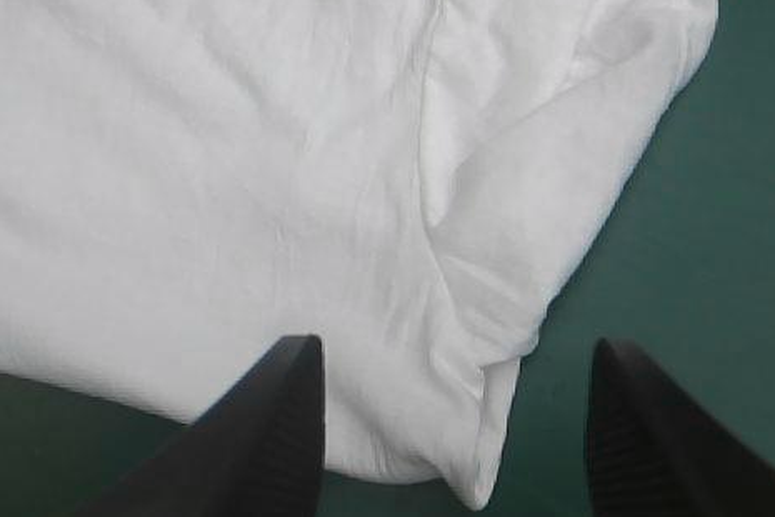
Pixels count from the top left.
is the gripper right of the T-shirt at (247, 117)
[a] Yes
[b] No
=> [a]
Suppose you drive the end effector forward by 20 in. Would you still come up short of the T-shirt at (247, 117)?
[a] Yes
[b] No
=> [b]
